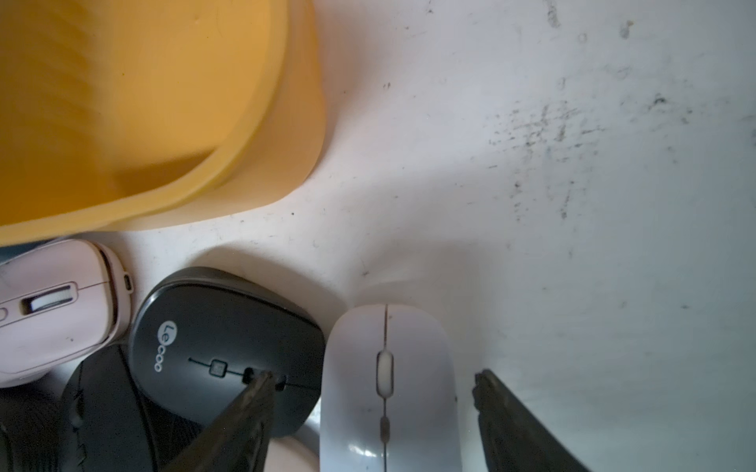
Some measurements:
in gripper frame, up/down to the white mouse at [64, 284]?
up 0.9 cm

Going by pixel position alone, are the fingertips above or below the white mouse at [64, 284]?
below

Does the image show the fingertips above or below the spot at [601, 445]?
above

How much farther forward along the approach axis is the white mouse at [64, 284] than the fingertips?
4.1 cm

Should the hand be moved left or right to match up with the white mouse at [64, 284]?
left

